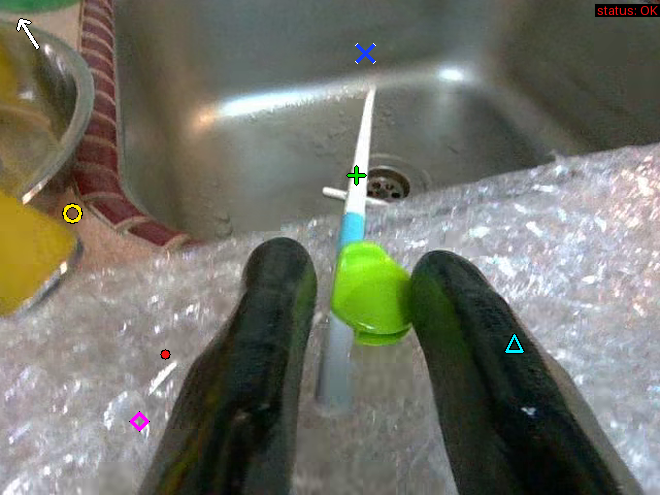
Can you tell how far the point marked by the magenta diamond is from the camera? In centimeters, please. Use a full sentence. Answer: Along the camera's viewing axis, the point marked by the magenta diamond is 9.6 centimetres out.
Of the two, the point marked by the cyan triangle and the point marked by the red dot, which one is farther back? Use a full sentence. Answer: Between the point marked by the red dot and the point marked by the cyan triangle, the one that lies farther from the camera is the point marked by the red dot.
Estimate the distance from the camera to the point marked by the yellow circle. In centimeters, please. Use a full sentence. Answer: The camera's distance to the point marked by the yellow circle comes out to 15.6 centimetres.
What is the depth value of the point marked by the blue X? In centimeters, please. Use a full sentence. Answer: The point marked by the blue X has a depth from the camera of 44.8 centimetres.
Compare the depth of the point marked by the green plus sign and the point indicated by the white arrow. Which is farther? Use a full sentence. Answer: Ranking the point marked by the green plus sign and the point indicated by the white arrow by depth, the farther comes out as the point indicated by the white arrow.
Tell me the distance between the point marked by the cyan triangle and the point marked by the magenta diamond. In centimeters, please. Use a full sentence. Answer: Taking depth into account, the point marked by the cyan triangle and the point marked by the magenta diamond are 8.3 centimetres apart.
